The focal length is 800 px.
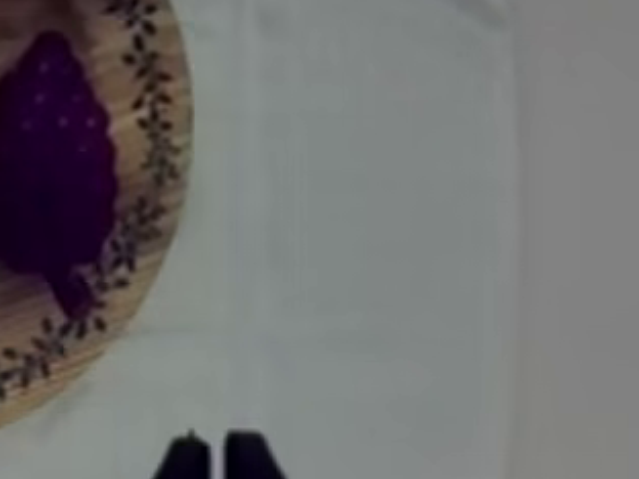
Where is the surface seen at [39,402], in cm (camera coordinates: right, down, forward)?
(-13.0, 7.6, 35.1)

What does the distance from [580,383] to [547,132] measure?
6.68 inches

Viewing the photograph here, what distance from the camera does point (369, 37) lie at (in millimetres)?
457

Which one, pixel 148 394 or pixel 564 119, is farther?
pixel 564 119

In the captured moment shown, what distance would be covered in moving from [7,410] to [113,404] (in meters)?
0.059

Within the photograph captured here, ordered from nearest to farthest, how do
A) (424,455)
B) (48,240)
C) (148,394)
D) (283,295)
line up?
(48,240) < (148,394) < (283,295) < (424,455)

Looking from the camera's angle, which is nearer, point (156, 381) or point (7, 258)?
point (7, 258)

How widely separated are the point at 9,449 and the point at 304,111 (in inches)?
9.33

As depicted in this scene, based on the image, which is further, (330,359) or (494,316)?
(494,316)

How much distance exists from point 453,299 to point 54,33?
0.954 feet

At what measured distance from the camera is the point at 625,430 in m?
0.482

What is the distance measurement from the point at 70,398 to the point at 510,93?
1.119ft

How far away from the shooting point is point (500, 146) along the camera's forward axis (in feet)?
1.698

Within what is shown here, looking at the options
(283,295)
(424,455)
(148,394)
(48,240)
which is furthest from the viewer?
(424,455)

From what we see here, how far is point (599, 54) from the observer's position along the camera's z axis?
49.4cm

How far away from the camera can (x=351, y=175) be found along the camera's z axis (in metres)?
0.455

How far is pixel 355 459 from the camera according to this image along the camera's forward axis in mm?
467

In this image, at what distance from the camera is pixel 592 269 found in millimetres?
503

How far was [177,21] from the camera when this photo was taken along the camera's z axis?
384mm

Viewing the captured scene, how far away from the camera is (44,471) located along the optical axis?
0.365 meters

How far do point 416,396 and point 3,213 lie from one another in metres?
0.281

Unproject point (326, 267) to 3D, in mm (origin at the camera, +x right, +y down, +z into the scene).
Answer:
(4, 16, 449)

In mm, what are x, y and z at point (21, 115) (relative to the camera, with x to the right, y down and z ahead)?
(-127, -54, 323)
